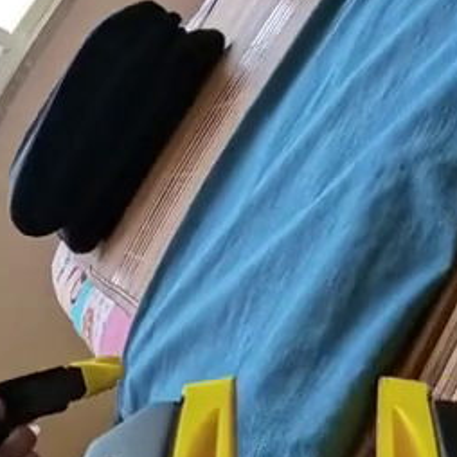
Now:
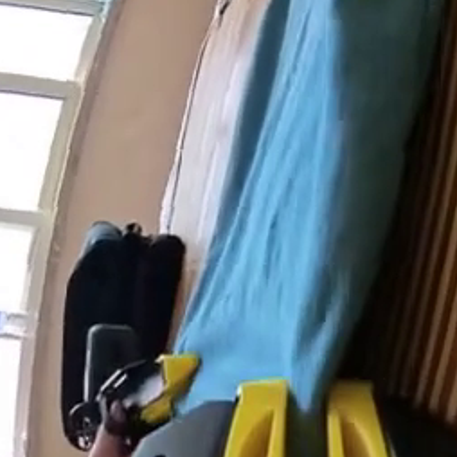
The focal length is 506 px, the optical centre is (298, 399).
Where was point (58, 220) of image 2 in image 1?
[33, 48]
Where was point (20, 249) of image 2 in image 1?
out of view
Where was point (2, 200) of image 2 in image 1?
out of view
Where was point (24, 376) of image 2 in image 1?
out of view
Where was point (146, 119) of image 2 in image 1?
out of view
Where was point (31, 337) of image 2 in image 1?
out of view
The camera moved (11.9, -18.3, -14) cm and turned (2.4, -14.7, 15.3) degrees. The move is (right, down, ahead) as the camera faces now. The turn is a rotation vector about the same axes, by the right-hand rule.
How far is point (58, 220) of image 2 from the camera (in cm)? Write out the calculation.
In image 1: (33, 48)
Lens distortion: too large to triangulate
Depth by eye ~ 137.3 cm
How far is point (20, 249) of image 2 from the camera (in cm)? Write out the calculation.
In image 1: out of view, so can't triangulate
Depth by eye ~ 153.8 cm
